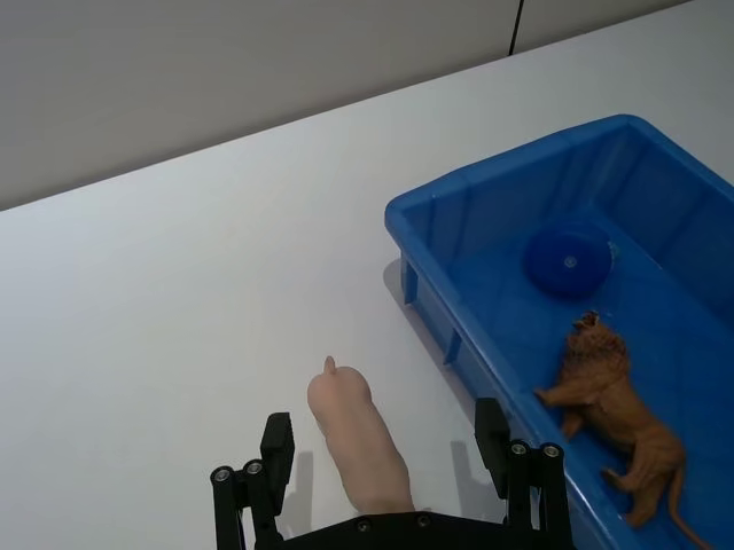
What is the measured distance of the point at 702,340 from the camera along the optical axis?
258 millimetres

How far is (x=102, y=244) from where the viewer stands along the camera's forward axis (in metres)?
0.300

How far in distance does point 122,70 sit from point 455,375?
29.8cm

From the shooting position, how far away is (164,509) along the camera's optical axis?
0.214m

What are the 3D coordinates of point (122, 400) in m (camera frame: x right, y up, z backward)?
(-0.133, -0.071, -0.242)

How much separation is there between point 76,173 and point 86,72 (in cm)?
7.8

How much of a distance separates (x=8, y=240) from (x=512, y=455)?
33.4cm

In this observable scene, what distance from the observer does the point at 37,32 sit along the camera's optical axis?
272mm

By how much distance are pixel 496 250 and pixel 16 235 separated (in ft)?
1.052

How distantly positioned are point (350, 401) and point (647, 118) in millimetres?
369

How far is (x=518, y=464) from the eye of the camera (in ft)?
0.501

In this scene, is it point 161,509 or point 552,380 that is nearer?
point 161,509

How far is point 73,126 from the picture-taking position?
0.316 meters

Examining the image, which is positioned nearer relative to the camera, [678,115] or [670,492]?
[670,492]

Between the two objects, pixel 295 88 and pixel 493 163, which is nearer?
pixel 493 163

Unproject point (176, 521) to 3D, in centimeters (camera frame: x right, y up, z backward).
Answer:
(-9.1, -12.0, -21.1)

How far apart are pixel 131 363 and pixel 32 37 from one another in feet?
0.681

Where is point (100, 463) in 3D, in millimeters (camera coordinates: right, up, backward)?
(-135, -98, -224)

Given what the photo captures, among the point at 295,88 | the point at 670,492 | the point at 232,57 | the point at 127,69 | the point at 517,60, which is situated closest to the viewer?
the point at 670,492

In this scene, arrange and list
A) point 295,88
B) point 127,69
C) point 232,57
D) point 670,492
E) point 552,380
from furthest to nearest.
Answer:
point 295,88 → point 232,57 → point 127,69 → point 552,380 → point 670,492

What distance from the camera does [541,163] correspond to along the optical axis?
0.257m

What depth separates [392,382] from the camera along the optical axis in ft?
0.835

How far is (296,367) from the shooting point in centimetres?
25.8
